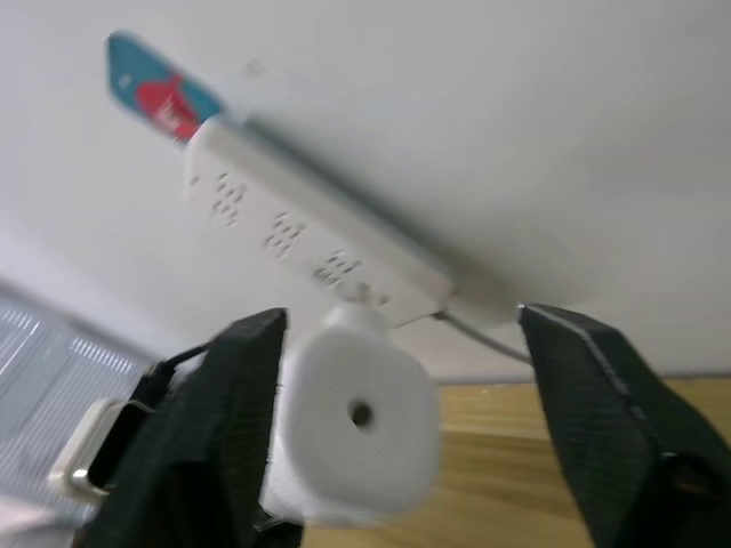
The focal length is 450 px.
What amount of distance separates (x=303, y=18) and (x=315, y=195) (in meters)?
0.10

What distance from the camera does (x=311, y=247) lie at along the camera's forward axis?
0.30 m

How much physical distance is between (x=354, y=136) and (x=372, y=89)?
39 millimetres

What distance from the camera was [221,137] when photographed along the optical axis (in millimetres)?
258

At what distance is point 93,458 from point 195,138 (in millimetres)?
178

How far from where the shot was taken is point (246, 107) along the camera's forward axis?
27.8 centimetres

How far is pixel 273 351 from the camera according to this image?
91mm

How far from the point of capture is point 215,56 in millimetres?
252

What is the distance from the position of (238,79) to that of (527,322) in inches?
9.10

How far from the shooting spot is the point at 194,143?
0.26 m

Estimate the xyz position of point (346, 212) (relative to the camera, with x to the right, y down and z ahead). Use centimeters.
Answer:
(-1.2, -3.7, 27.2)

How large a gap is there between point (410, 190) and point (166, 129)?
0.19 metres

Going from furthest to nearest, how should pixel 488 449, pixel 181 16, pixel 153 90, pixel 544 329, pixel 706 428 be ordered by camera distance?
pixel 488 449 → pixel 153 90 → pixel 181 16 → pixel 544 329 → pixel 706 428

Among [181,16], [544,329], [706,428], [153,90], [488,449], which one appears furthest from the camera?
[488,449]

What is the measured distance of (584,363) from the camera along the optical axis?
0.244 ft

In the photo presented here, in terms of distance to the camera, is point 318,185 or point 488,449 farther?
point 488,449

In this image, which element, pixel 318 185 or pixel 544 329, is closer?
pixel 544 329

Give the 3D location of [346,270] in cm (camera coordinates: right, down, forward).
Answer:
(-1.3, -0.2, 30.5)

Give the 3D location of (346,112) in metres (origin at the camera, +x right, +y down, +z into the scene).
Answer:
(-0.011, -0.092, 0.253)

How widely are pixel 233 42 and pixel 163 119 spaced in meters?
0.10

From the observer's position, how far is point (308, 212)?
28.1 centimetres

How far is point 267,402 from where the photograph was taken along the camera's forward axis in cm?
8.4
